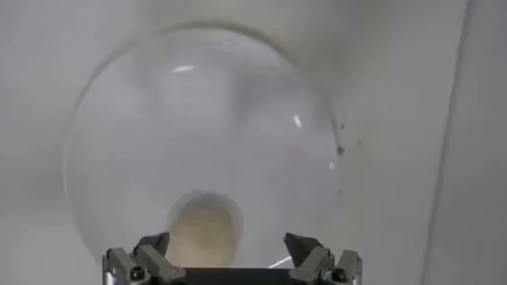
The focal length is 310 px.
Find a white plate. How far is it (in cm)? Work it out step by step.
Location: (203, 115)
Edges: (69, 138), (336, 154)
Apparent span = √((336 − 69)² + (154 − 138)²) = 267 px
True span ≈ 30.8 cm
Depth = focal length × true span ÷ apparent span = 310 × 30.8 ÷ 267 = 35.8 cm
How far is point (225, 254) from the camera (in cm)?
36.8
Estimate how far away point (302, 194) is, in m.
0.37
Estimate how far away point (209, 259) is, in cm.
36.6
